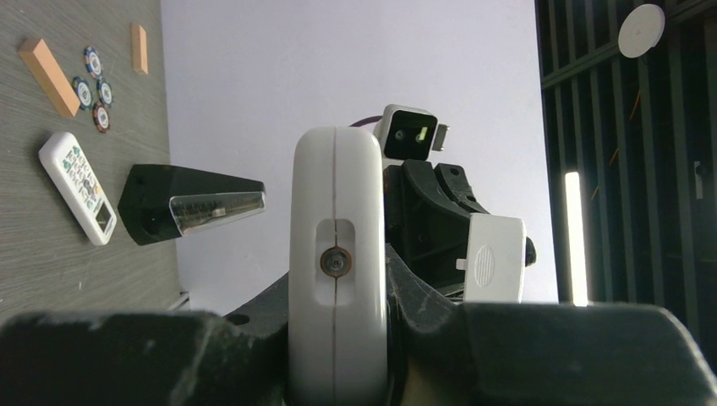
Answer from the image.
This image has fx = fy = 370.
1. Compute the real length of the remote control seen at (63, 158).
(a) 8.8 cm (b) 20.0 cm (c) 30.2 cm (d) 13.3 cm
(d) 13.3 cm
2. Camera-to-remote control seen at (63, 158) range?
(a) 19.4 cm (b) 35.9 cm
(b) 35.9 cm
